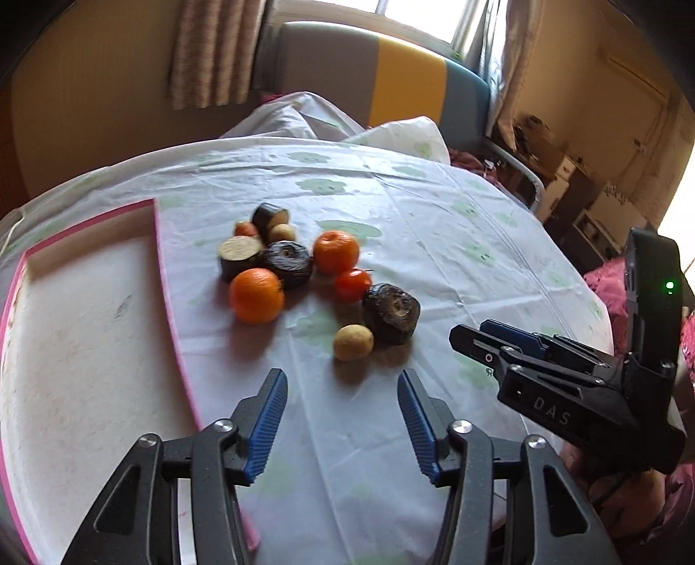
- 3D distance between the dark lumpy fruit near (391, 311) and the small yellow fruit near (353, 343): 1.5 inches
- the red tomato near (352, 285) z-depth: 8.0 inches
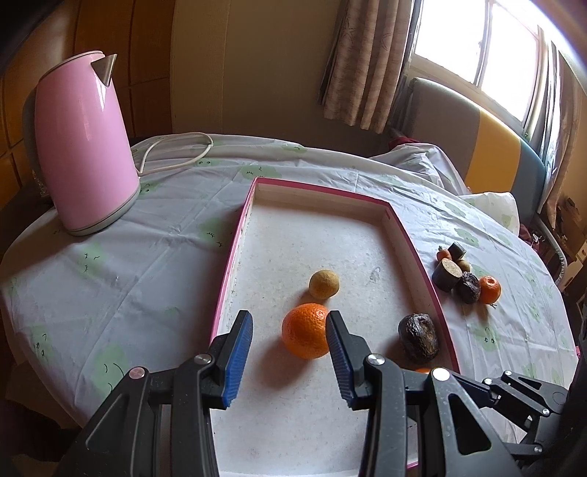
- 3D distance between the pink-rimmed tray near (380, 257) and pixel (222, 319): 7.3 inches
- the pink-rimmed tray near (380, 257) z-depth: 9.7 inches
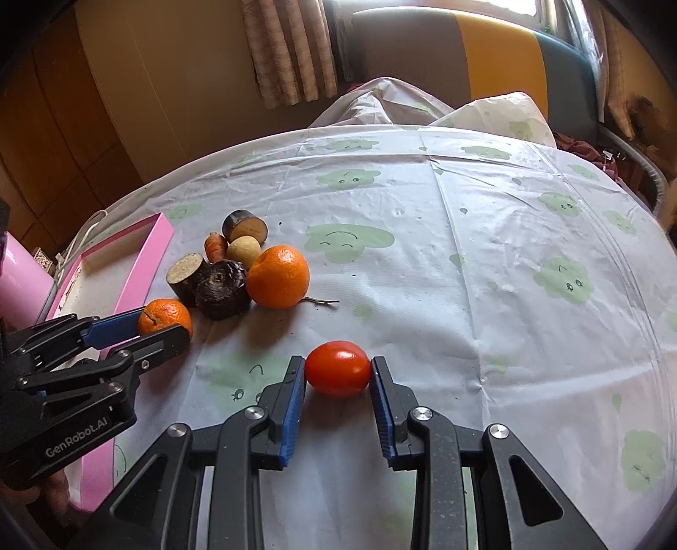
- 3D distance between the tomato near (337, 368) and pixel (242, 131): 53.1 inches
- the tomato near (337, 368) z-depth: 4.4 inches
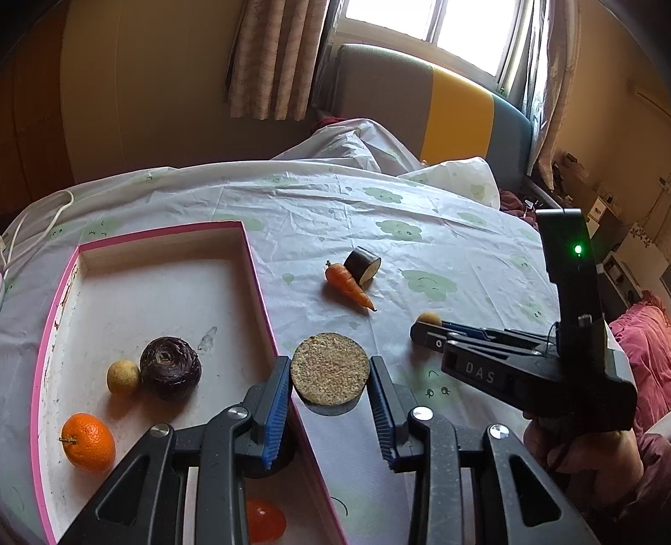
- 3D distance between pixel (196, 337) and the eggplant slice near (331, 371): 4.8 inches
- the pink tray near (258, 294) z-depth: 7.2 inches
